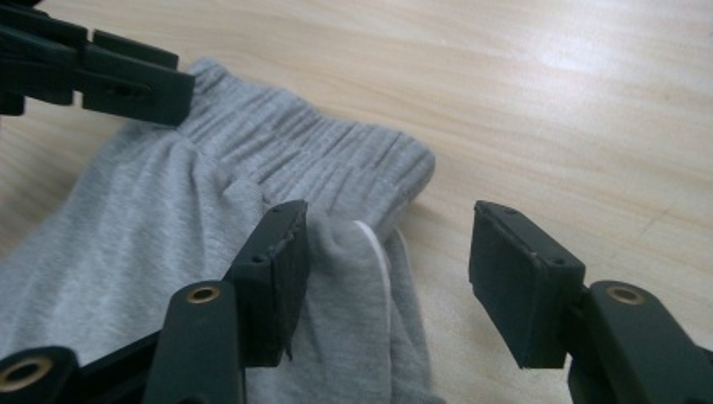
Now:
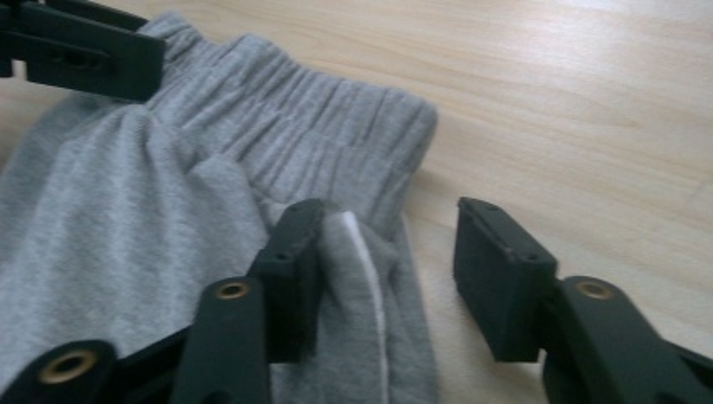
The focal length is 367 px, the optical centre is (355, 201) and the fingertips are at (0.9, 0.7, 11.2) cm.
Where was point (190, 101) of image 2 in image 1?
[230, 140]
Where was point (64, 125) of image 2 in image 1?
[116, 150]
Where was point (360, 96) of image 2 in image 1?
[374, 133]
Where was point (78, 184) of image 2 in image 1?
[138, 205]
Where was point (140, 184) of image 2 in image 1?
[189, 206]
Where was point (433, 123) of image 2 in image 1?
[433, 162]
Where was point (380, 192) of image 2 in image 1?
[389, 209]
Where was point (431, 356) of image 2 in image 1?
[427, 356]
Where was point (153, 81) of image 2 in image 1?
[185, 110]
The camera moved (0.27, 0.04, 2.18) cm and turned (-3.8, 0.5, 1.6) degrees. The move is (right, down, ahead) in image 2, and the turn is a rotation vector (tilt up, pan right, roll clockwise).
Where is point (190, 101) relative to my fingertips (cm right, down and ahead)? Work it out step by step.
Same point in image 1: (230, 140)
Lens distortion: small
Corrected for the turn = (230, 140) rotated by (3.8, -0.5, -1.6) degrees = (223, 118)
Parallax in x = 223 - 190 = 33 px
Pixels from centre = 223 - 355 = -132 px
Depth = (focal length · move right - pixels from centre · move ahead) / parallax = (367 · 0.27 - (-132) · 2.18) / 33 = (99.09 - (-287.76)) / 33 = 386.85 / 33 = 11.7 cm
Right of the camera = (x - centre x) · depth / focal length = (190 - 355) · 11.7 / 367 = -5.3 cm
Down from the camera = (y - centre y) · depth / focal length = (101 - 201) · 11.7 / 367 = -3.2 cm
Offset = (right, down, depth) - fingertips = (-5.3, -3.2, 11.7) - (0.9, 0.7, 11.2) = (-6.2, -3.9, 0.5) cm
Between the fingers? no
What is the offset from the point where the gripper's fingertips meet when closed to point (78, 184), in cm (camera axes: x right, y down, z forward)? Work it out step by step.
Same point in image 1: (138, 205)
Lens distortion: small
Corrected for the turn = (138, 205) rotated by (3.8, -0.5, -1.6) degrees = (133, 187)
Parallax in x = 133 - 78 = 55 px
Pixels from centre = 133 - 355 = -222 px
Depth = (focal length · move right - pixels from centre · move ahead) / parallax = (367 · 0.27 - (-222) · 2.18) / 55 = (99.09 - (-483.96)) / 55 = 583.05 / 55 = 10.6 cm
Right of the camera = (x - centre x) · depth / focal length = (78 - 355) · 10.6 / 367 = -8.0 cm
Down from the camera = (y - centre y) · depth / focal length = (184 - 201) · 10.6 / 367 = -0.5 cm
Offset = (right, down, depth) - fingertips = (-8.0, -0.5, 10.6) - (0.9, 0.7, 11.2) = (-8.9, -1.2, -0.6) cm
Between the fingers? no
